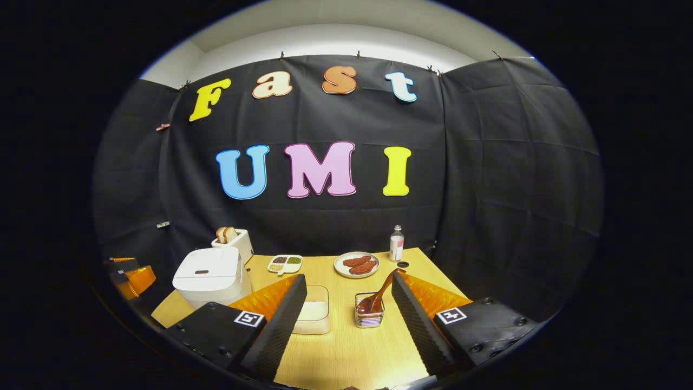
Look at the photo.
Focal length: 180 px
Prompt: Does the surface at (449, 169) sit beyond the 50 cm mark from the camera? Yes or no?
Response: Yes

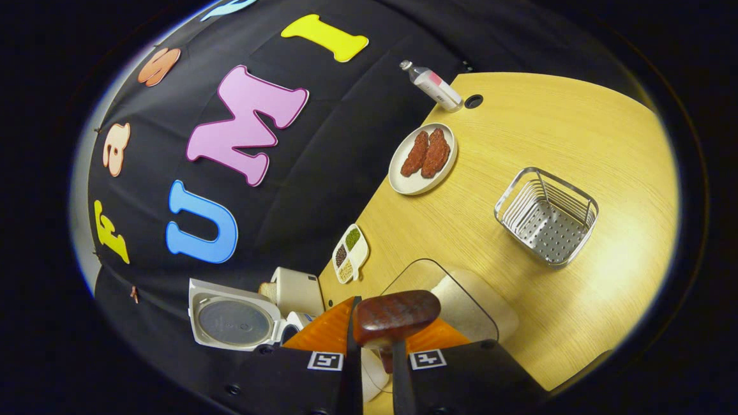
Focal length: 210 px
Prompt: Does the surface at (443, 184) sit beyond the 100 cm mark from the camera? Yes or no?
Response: No

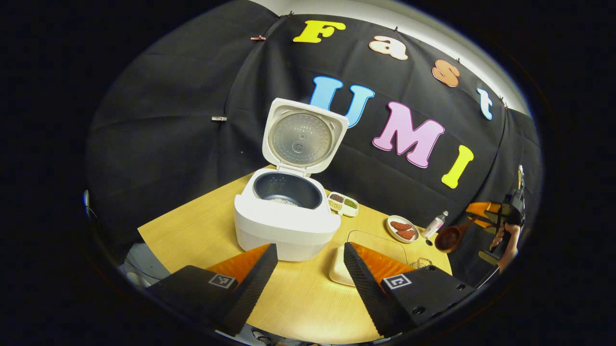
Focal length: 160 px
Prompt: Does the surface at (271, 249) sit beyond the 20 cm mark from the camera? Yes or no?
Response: No

